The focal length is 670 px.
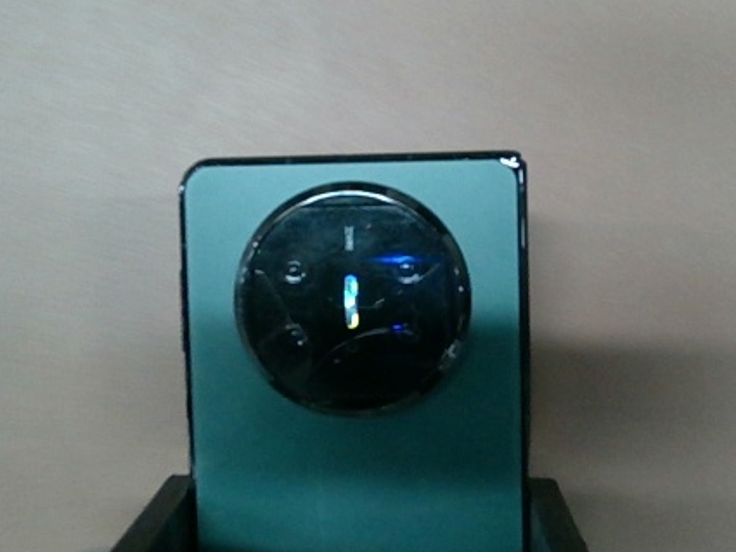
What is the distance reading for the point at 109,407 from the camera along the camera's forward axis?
19.4 centimetres

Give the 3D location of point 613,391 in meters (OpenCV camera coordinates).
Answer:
(0.072, 0.034, 0.194)

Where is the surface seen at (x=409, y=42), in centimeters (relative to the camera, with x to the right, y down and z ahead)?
(1.2, -6.6, 18.8)

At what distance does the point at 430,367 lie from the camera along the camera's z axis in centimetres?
12.7

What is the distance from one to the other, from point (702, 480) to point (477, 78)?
13.6 centimetres

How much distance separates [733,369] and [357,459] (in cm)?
12.7

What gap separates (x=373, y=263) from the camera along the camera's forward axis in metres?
0.127

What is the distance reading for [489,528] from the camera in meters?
0.132

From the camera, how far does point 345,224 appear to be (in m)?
0.127

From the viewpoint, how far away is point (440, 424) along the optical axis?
13.1 centimetres

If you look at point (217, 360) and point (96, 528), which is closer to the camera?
point (217, 360)

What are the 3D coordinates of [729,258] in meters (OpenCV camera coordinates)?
(0.107, -0.005, 0.192)

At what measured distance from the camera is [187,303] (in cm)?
13.5

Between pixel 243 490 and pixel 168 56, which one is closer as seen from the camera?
pixel 243 490

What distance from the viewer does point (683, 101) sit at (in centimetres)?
18.9

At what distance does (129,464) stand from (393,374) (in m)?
0.105

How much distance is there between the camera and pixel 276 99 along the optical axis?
189mm

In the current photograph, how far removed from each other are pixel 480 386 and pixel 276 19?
120 millimetres

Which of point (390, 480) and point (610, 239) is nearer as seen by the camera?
point (390, 480)

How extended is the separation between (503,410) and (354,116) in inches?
3.83

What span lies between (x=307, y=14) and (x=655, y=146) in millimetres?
107
